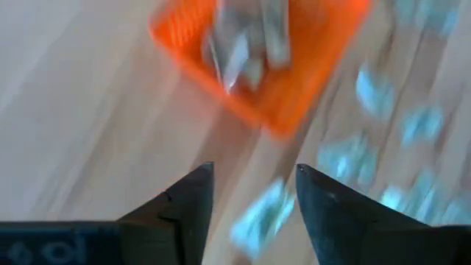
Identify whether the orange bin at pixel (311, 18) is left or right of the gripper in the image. To reach the orange bin at pixel (311, 18), the hand has to go right.
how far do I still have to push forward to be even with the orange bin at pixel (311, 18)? The forward distance from the fingertips along the gripper's pointing direction to the orange bin at pixel (311, 18) is 6.4 inches.
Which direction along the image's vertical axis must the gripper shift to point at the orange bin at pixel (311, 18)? In the wrist camera image, pointing straight at the orange bin at pixel (311, 18) requires the gripper to move up.
